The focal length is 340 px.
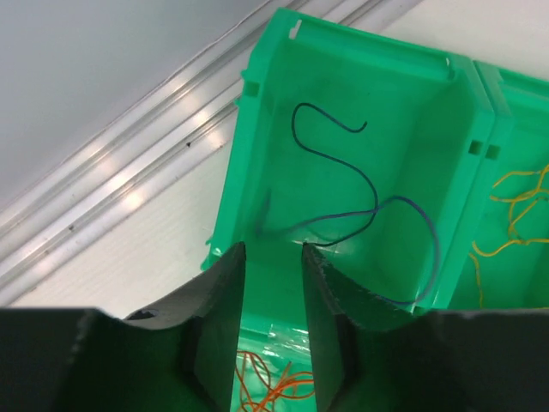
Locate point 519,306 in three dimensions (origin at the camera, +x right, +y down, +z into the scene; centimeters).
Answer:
(18.4, 7.2, 25.2)

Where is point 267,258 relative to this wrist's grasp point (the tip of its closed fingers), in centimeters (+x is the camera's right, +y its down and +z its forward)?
(-0.5, 1.8, 10.2)

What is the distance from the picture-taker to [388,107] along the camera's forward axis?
22.6 cm

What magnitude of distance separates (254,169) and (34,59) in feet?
0.61

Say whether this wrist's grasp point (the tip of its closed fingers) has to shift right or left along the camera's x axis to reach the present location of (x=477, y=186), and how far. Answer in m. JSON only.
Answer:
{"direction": "right", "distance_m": 0.101}

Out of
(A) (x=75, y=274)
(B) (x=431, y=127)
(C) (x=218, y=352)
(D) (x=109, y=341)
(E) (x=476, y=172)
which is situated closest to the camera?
(D) (x=109, y=341)

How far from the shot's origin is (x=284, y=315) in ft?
0.61

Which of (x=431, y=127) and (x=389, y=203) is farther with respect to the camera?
(x=389, y=203)

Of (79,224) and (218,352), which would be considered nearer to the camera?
(218,352)

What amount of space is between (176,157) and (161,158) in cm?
1.3

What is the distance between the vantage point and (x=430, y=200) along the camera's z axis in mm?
182

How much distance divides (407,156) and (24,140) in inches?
11.01

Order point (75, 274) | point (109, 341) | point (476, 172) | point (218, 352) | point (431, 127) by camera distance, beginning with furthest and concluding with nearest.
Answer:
point (75, 274) → point (431, 127) → point (476, 172) → point (218, 352) → point (109, 341)

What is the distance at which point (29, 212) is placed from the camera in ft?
0.91

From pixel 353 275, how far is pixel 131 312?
0.18 metres

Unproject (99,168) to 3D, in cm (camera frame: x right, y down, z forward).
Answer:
(-14.4, -3.5, 27.1)

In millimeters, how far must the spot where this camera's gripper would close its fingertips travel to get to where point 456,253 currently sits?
97

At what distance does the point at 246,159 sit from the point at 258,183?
0.204ft

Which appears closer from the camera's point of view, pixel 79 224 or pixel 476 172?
pixel 476 172

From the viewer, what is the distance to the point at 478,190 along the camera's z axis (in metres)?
0.17

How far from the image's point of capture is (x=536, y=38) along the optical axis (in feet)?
0.74

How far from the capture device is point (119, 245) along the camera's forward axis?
10.29 inches

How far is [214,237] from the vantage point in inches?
6.91

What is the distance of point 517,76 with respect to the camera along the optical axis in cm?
19.4

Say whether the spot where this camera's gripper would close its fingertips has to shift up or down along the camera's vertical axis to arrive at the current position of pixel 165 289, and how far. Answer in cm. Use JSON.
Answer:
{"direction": "down", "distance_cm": 4.5}

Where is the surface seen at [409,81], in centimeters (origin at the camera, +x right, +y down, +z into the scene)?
(7.8, -7.6, 19.5)

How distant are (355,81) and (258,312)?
0.15 m
